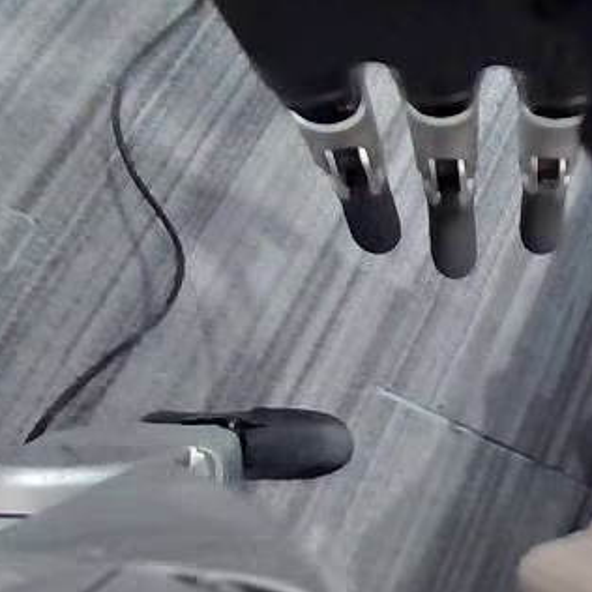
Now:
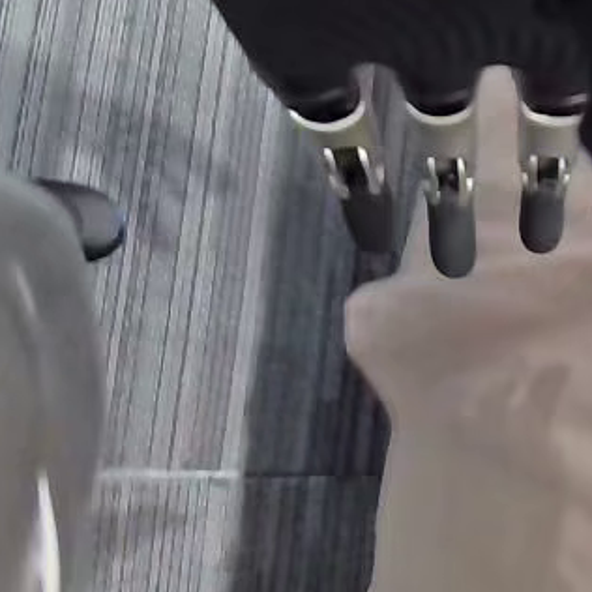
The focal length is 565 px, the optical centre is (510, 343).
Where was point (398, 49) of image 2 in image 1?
on the gripper
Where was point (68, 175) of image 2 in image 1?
hidden
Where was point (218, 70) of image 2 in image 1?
hidden
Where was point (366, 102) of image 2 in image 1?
on the gripper
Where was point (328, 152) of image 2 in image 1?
on the gripper
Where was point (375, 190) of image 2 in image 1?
on the gripper
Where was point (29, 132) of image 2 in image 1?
hidden
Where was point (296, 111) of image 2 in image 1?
on the gripper
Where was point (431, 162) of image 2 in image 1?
on the gripper
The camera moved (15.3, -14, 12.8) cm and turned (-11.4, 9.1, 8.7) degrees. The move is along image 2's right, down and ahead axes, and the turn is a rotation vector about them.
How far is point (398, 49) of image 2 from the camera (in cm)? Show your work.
Same point in image 1: it moves with the camera, so can't triangulate
Depth by eye ≈ 8.0 cm
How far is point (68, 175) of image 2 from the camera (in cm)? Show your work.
Same point in image 1: hidden, so can't triangulate
Depth by eye ≈ 46.5 cm
